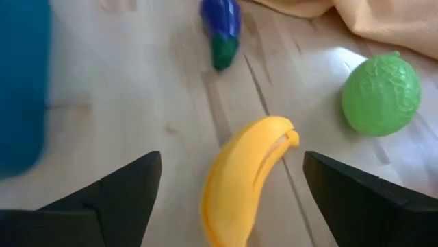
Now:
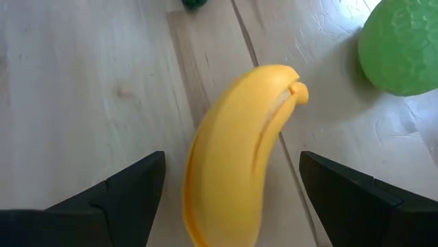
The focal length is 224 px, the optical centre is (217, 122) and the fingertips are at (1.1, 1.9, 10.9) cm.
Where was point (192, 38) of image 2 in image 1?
[219, 91]
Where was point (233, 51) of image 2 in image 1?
[249, 100]
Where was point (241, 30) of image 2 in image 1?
[255, 86]
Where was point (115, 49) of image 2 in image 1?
[165, 99]
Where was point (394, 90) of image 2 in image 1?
[366, 133]
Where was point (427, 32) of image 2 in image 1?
[382, 95]
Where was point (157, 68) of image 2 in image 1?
[194, 112]
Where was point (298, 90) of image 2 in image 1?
[292, 136]
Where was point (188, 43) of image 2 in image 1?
[217, 94]
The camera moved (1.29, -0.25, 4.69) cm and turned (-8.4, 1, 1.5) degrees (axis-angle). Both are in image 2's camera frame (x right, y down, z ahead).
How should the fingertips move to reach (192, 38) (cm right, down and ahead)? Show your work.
Match in image 1: (219, 91)
Lens distortion: small
Corrected for the turn = (219, 91) rotated by (8.4, -1, -1.5) degrees = (214, 57)
Shift in x = 214 − 192 = 22 px
Pixels from centre = 214 − 217 = -3 px
Depth = (focal length × move right − pixels from centre × move ahead) / shift = (224 × 1.29 − (-3) × 4.69) / 22 = (288.96 − (-14.07)) / 22 = 303.03 / 22 = 13.8 cm
Right of the camera = (x − centre x) × depth / focal length = (192 − 217) × 13.8 / 224 = -1.5 cm
Down from the camera = (y − centre y) × depth / focal length = (38 − 122) × 13.8 / 224 = -5.2 cm
Offset = (right, down, depth) − fingertips = (-1.5, -5.2, 13.8) − (1.1, 1.9, 10.9) = (-2.6, -7.1, 2.9) cm
Between the fingers? no
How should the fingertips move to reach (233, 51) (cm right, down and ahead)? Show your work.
Match in image 1: (249, 100)
Lens distortion: small, but the point shifts too little to triangulate reliably
Depth by eye ≈ 13.8 cm
Right of the camera = (x − centre x) × depth / focal length = (233 − 217) × 13.8 / 224 = 1.0 cm
Down from the camera = (y − centre y) × depth / focal length = (51 − 122) × 13.8 / 224 = -4.4 cm
Offset = (right, down, depth) − fingertips = (1.0, -4.4, 13.8) − (1.1, 1.9, 10.9) = (-0.1, -6.3, 2.9) cm
Between the fingers? no
